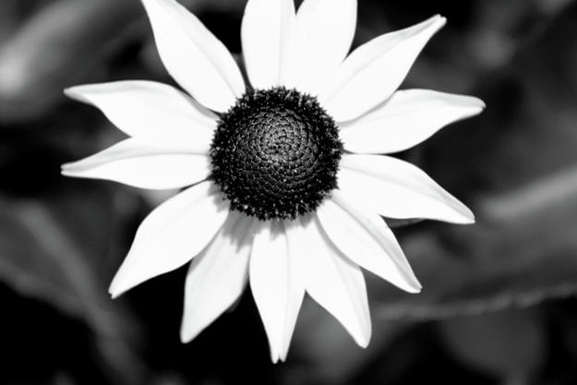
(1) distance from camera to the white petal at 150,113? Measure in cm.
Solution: Depth: 16.9 cm.
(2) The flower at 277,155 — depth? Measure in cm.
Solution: Around 17.1 cm.
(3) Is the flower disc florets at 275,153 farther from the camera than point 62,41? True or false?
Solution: false
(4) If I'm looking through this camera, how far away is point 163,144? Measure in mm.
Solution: Depth: 169 mm.
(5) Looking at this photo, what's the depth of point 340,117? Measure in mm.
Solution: 172 mm.
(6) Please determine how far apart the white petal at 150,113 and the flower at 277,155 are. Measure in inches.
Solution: About 0.6 in.
